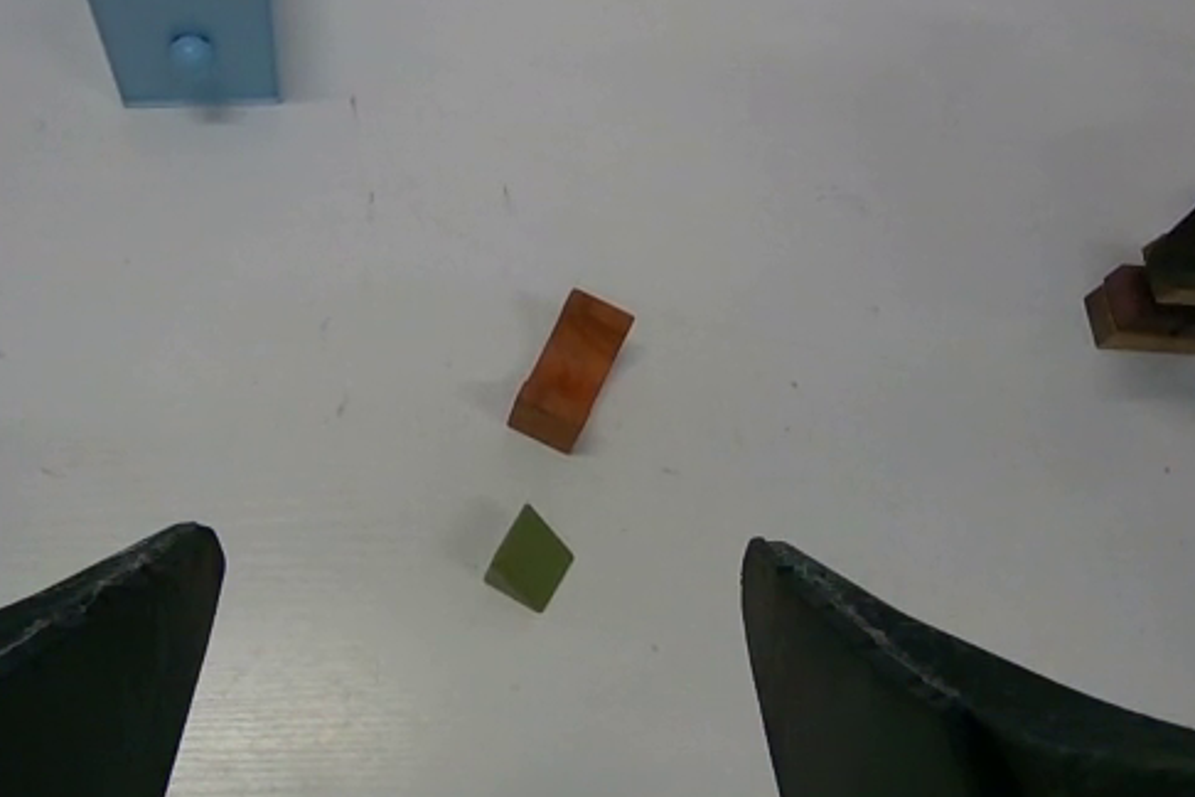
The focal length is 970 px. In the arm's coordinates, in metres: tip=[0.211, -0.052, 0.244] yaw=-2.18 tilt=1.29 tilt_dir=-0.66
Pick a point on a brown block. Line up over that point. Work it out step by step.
Brown block: pixel (554, 402)
Where the gripper would land: (395, 734)
Offset right in the picture: about 0.057 m
Offset up in the picture: about 0.130 m
Picture right, in the arm's axes = (cos(yaw), sin(yaw)) = (cos(-2.18), sin(-2.18)) = (-0.572, -0.820)
Picture up, in the arm's axes = (-sin(yaw), cos(yaw)) = (0.820, -0.572)
Move = offset right * picture right + offset up * picture up = 0.057 * (-0.572, -0.820) + 0.130 * (0.820, -0.572) = (0.074, -0.121) m
Target = tip + move = (0.211, -0.052) + (0.074, -0.121) = (0.285, -0.173) m
Distance to move = sqrt(0.074^2 + (-0.121)^2) = 0.142 m
Lined up before the move (within 0.02 m)? 0.142 >= 0.02, so no
